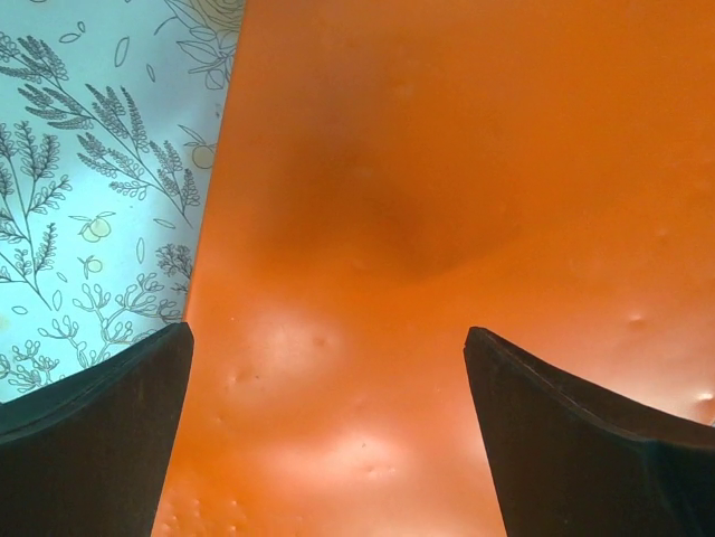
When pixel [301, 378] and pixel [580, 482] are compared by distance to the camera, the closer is pixel [580, 482].
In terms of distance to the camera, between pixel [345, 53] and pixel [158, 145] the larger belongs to pixel [158, 145].
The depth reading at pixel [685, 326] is 16.6 centimeters.
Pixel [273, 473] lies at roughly 20.3 centimeters from the camera.
